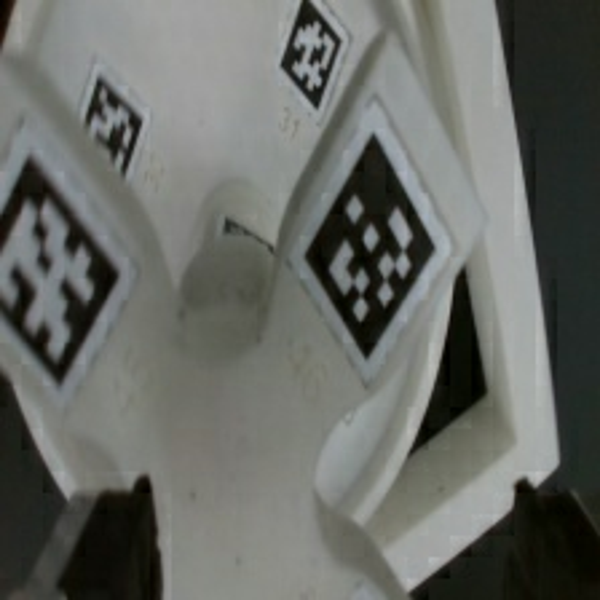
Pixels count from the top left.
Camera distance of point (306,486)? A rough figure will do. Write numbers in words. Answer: ten centimetres
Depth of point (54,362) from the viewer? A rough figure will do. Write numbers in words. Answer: nine centimetres
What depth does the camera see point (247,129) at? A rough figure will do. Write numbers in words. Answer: nineteen centimetres
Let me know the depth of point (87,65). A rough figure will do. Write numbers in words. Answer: eighteen centimetres
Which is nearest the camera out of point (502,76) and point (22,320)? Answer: point (22,320)
